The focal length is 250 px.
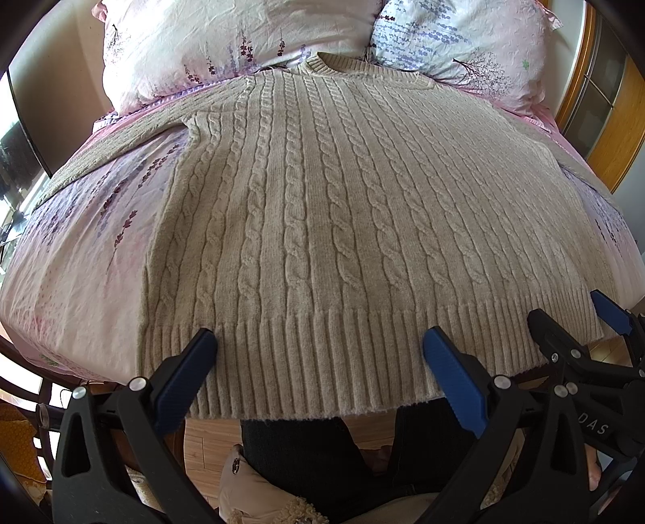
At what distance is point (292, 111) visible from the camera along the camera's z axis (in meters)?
0.223

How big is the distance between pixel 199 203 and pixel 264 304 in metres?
0.087

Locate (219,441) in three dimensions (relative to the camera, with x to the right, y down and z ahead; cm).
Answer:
(-32.0, 55.7, 57.8)

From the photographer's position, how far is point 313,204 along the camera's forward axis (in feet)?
0.471

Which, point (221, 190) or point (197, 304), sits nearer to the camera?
point (197, 304)

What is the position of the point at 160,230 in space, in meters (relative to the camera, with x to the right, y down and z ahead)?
(-0.095, -0.019, 0.124)

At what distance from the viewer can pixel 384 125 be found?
213 mm

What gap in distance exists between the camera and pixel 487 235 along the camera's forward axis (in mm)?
140

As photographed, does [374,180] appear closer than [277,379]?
No

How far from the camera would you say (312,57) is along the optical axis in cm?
29.3

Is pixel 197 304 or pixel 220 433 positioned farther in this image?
pixel 220 433

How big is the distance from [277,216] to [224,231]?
0.109 feet

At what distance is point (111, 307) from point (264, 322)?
0.114m

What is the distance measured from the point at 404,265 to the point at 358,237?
0.098 feet

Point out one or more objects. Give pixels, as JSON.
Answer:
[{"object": "beige cable-knit wool sweater", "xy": [323, 202]}, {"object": "pink floral bed", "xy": [81, 262]}]

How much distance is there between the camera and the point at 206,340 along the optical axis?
0.094 m

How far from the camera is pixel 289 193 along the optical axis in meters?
0.148

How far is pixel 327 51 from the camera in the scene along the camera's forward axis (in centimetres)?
29.4
